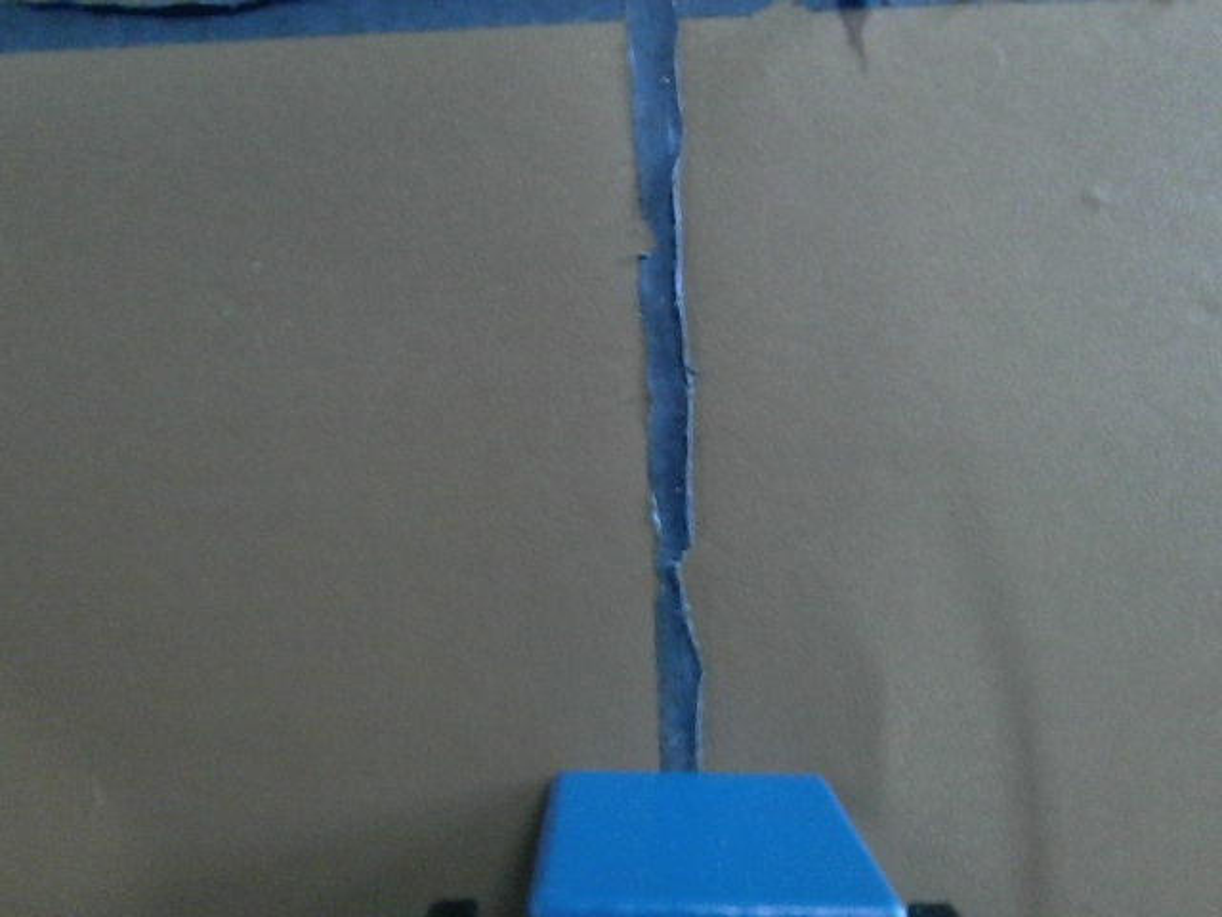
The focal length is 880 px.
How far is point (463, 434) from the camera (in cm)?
16.4
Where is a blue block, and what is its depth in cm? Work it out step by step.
Position in the image: (642, 845)
Endpoints: (543, 844), (863, 844)
Size in pixels = 863 − 543 = 320 px
True size ≈ 4.9 cm
Distance = focal length × true size / size in pixels = 880 × 4.9 / 320 = 13.5 cm
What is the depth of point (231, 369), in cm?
16.3
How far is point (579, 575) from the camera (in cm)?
16.4
